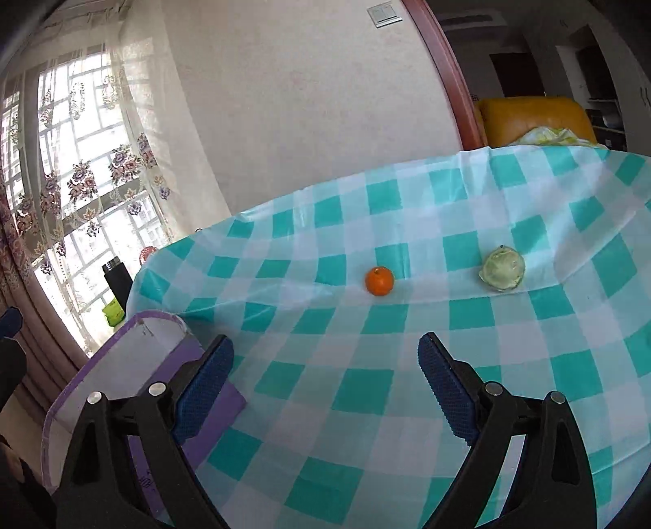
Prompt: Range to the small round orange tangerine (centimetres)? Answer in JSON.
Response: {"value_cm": 36.3}

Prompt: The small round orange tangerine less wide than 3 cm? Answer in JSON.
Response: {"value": false}

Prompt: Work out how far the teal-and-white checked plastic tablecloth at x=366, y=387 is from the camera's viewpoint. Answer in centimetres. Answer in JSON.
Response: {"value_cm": 24.2}

